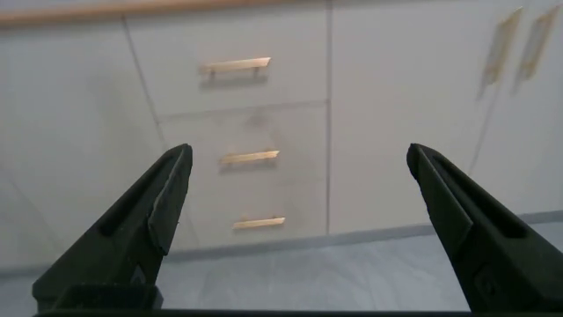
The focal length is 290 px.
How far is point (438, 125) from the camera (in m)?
0.779
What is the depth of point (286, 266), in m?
0.947
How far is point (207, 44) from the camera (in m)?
0.600
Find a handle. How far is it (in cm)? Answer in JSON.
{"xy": [257, 62], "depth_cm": 63.1}
